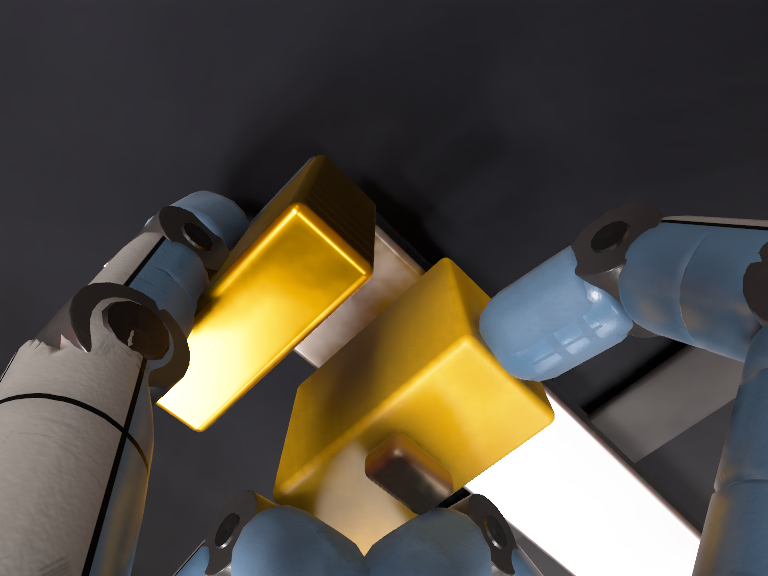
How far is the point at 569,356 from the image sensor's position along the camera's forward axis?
93 mm

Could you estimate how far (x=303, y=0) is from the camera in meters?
0.120

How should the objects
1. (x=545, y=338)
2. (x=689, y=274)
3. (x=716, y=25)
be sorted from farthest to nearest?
(x=716, y=25), (x=545, y=338), (x=689, y=274)

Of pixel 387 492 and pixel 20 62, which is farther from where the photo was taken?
pixel 20 62

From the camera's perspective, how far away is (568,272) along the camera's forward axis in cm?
9.0

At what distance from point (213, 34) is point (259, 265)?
0.065 meters

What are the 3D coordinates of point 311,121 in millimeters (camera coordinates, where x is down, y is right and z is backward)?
(-40, -17, -130)

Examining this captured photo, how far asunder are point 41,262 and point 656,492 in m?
0.186

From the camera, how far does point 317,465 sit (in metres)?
0.106

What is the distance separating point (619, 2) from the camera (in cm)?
12.0

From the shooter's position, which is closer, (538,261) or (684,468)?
(538,261)

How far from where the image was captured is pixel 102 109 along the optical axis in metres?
0.129

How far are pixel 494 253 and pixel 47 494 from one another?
11.5cm

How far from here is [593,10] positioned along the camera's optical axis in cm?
12.0

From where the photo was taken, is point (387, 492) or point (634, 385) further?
point (634, 385)

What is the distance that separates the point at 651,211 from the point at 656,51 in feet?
0.198

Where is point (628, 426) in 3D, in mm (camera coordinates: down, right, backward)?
(41, 72, -161)

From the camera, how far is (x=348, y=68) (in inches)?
4.94

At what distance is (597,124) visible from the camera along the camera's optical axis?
131mm

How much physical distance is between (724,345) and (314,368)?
0.112 m

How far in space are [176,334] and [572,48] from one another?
0.105 m

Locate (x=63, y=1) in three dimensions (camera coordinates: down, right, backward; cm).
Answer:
(-6.3, -7.0, -12.0)

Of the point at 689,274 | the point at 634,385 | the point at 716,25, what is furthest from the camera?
the point at 634,385
